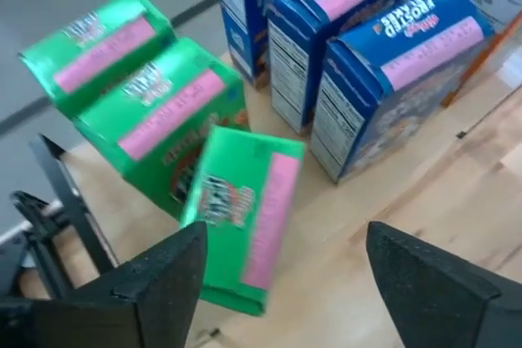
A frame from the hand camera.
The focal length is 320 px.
- on the wrist cam picture how far up or down is the blue cereal box at pixel x=397, y=62 from where the fingers aim
- Looks like 0.056 m up.
- Camera distance of the green cereal box at pixel x=251, y=162?
- Looks like 0.130 m.
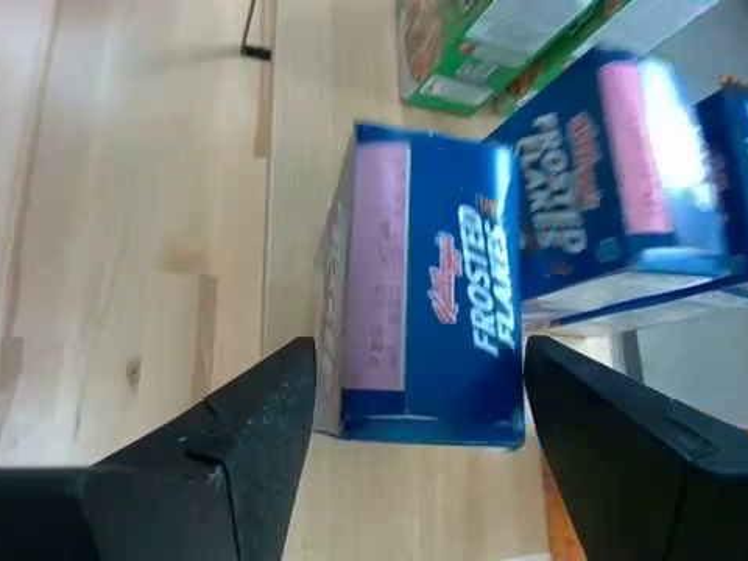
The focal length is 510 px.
- on the wrist cam picture how far up or down is the green cereal box at pixel x=472, y=41 from where the fingers aim
- Looks like 0.076 m up.
- Camera distance of the blue cereal box at pixel x=416, y=318?
- Looks like 0.103 m.
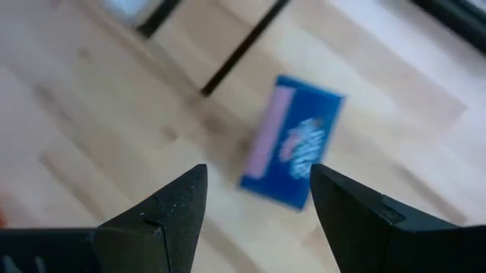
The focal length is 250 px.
- on the wrist cam picture how far up or down is the blue cereal box at pixel x=304, y=107 from where the fingers aim
- Looks like 0.021 m up.
- Camera distance of the blue cereal box at pixel x=304, y=107?
- Looks like 0.143 m.
